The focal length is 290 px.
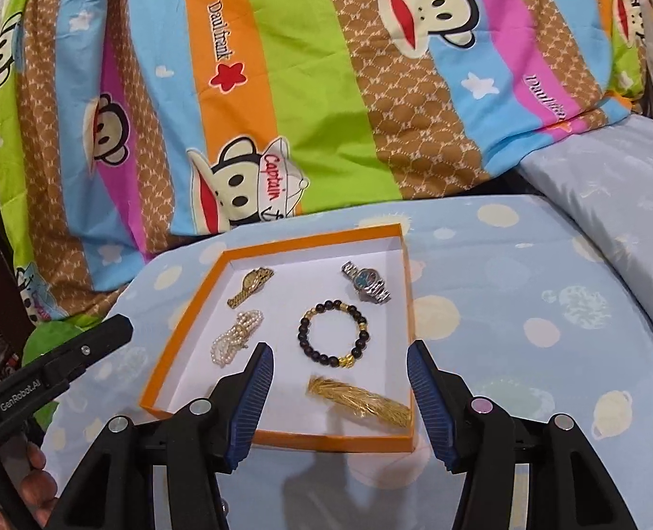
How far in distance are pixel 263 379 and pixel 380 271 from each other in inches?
7.64

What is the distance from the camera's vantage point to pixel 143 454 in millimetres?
59

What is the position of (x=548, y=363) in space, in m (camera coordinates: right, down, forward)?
(0.153, 0.067, 0.154)

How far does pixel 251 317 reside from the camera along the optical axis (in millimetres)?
274

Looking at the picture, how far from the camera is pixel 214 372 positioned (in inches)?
9.39

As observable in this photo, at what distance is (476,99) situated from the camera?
1.263 feet

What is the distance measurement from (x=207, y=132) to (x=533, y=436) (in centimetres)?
55.4

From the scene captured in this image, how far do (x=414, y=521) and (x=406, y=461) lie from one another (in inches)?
1.55

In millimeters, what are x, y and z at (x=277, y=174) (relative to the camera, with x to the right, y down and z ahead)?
(-83, -152, 479)

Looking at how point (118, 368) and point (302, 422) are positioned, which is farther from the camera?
point (118, 368)

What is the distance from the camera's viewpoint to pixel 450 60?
0.393m

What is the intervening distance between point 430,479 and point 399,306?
141mm

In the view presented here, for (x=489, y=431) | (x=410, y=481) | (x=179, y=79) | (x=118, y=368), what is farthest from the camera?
(x=179, y=79)

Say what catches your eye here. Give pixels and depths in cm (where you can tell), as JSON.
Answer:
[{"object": "orange-rimmed tray", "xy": [185, 332], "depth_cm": 26.0}, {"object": "silver watch", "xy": [367, 282], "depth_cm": 24.9}, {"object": "pearl strand", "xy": [235, 337]}, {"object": "gold bangle", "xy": [362, 402]}, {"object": "gold watch", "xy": [251, 286], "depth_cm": 30.7}, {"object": "black bead bracelet", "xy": [333, 340]}]

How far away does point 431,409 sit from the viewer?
82 mm

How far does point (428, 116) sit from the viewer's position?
0.404 meters

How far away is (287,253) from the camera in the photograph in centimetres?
32.6

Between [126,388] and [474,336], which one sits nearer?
[474,336]
